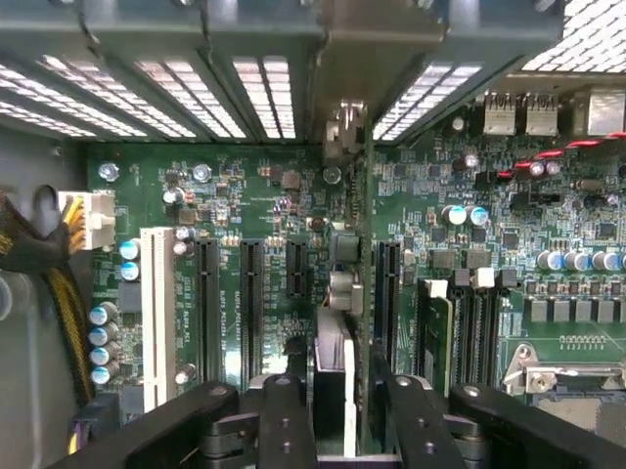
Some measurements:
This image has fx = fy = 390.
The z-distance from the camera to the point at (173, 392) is 6.9 inches.
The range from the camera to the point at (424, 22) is 2.6 inches.
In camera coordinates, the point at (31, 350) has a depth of 5.8 inches.
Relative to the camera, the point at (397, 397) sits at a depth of 3.9 inches.
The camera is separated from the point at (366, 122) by 4.5 inches.
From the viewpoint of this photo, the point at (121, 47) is 2.8 inches away.
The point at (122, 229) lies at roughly 6.8 inches from the camera.
